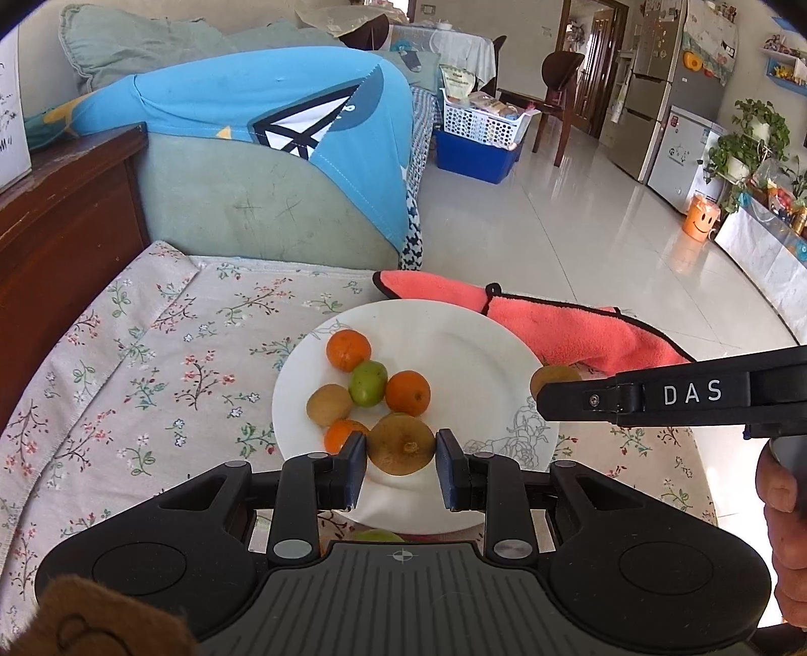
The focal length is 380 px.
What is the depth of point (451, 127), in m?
1.526
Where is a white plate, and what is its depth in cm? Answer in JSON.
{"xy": [477, 367], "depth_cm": 30.1}
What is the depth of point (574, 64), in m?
1.678
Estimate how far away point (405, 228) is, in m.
0.406
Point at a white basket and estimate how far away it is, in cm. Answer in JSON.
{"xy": [477, 126], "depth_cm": 145.9}
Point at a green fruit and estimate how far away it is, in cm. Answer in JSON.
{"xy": [368, 381], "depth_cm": 25.5}
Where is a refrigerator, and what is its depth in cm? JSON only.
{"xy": [662, 83], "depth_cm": 180.2}
